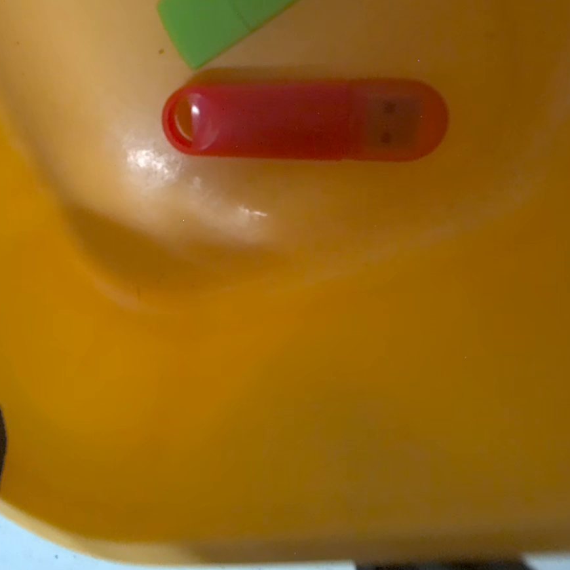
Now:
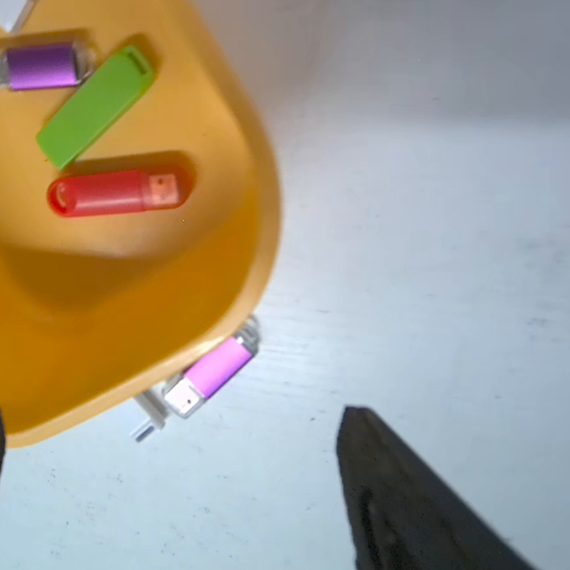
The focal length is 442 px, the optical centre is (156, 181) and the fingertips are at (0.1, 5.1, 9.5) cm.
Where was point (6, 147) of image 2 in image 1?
[99, 22]
